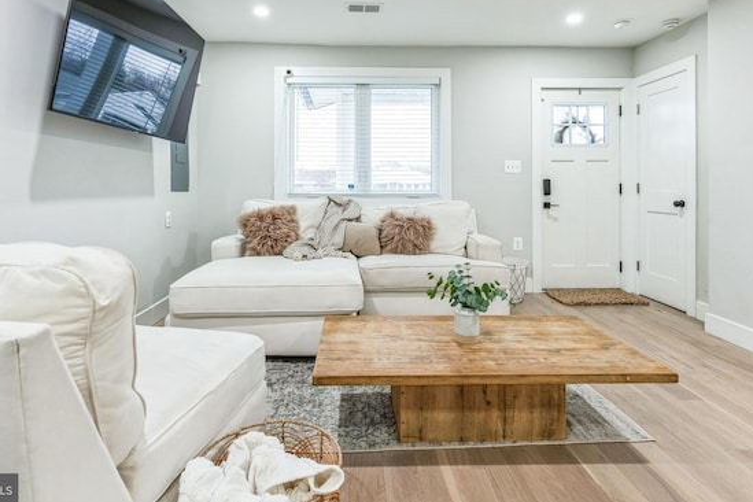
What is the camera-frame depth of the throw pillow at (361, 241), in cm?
320.3
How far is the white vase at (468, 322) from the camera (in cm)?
176.5
